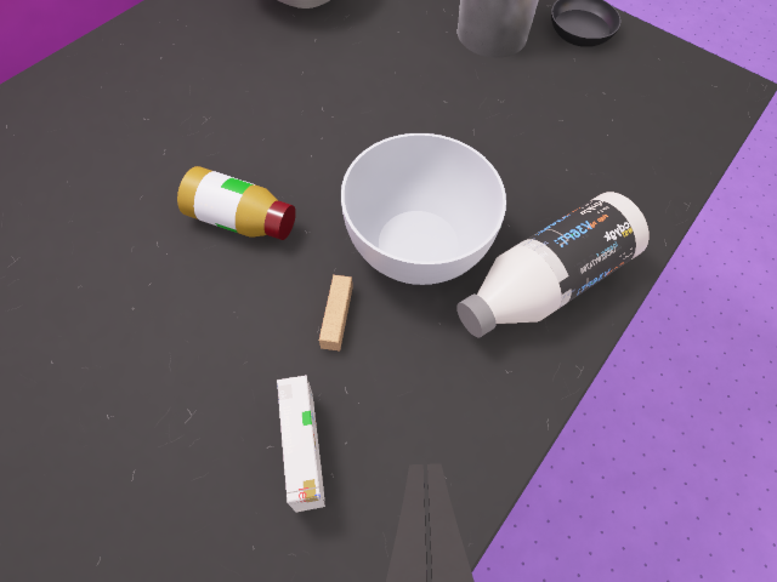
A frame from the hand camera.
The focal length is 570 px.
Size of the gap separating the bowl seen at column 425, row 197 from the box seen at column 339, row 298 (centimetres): 1.8 centimetres
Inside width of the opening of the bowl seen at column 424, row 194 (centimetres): 12.0 centimetres
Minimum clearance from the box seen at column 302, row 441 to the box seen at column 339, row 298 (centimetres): 3.7 centimetres
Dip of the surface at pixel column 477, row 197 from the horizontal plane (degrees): 70 degrees
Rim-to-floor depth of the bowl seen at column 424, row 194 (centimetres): 6.6 centimetres
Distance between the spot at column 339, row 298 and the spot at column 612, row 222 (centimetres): 21.8 centimetres
